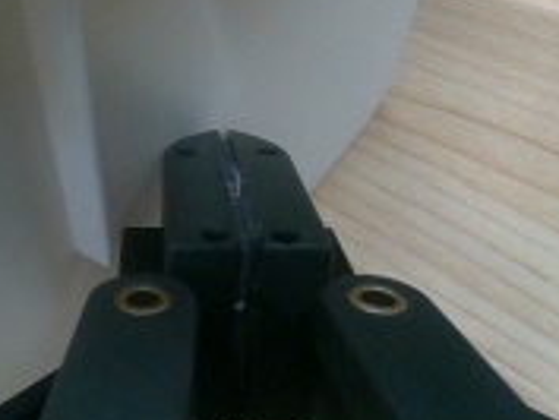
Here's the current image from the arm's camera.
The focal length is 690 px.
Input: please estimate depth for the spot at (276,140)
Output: 14.9 cm
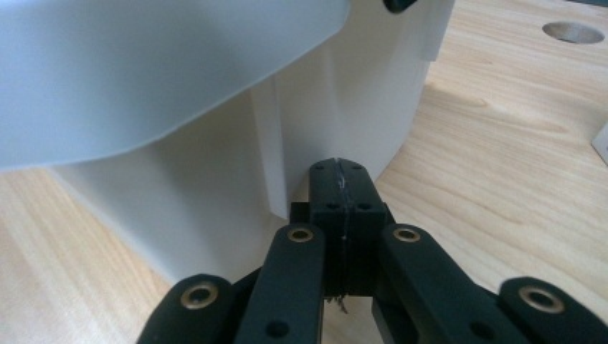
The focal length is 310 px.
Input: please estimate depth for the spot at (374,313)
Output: 8.1 cm
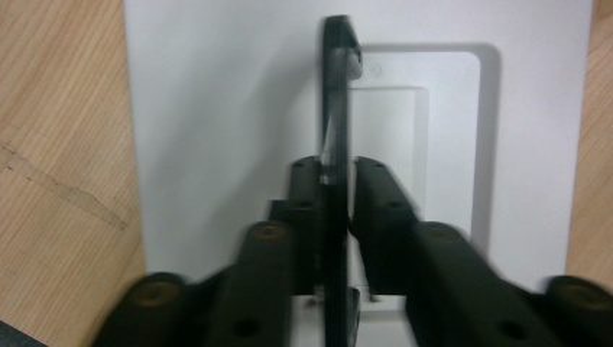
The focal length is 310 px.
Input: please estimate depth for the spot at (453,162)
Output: 14.6 cm
